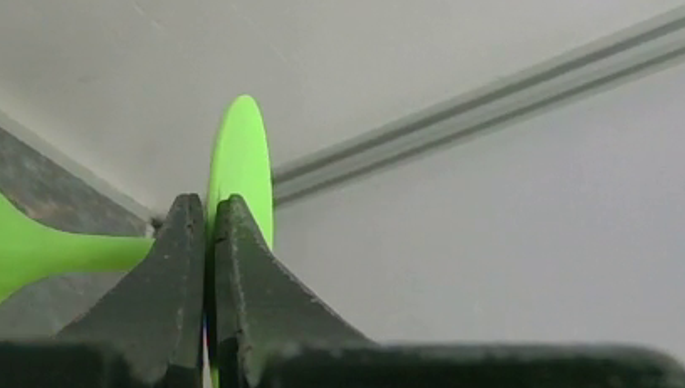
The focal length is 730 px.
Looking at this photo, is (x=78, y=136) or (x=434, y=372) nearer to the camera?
(x=434, y=372)

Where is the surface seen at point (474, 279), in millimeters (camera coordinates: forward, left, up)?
(598, -99, -65)

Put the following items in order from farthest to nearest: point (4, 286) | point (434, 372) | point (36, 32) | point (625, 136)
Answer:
1. point (625, 136)
2. point (36, 32)
3. point (4, 286)
4. point (434, 372)

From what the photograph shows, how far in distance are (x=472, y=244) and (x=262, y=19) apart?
0.246 metres

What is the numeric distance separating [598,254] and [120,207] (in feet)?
1.412

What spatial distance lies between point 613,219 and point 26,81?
0.481 meters

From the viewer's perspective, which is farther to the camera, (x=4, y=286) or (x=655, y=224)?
(x=655, y=224)

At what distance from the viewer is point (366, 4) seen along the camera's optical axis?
1.842 ft

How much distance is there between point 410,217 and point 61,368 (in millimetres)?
623

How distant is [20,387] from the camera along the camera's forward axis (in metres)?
0.032

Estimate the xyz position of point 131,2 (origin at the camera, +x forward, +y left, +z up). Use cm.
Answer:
(53.5, 16.3, 14.8)

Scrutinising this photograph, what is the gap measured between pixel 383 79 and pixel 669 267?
0.253 m

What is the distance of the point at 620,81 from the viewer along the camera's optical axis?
609 millimetres

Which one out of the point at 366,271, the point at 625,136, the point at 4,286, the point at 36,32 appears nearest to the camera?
the point at 4,286

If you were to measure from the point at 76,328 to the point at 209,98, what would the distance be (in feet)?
1.865

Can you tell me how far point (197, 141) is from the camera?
68.1cm

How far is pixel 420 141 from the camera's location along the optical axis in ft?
2.183

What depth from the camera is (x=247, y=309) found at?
3.46 inches

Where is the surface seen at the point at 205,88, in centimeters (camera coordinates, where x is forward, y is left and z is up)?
(62.3, 12.1, 9.3)

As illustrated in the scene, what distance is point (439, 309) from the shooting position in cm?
60.1

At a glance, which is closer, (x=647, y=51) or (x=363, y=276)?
(x=647, y=51)

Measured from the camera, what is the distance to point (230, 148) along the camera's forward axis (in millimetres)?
153

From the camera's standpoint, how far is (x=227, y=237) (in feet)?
0.378
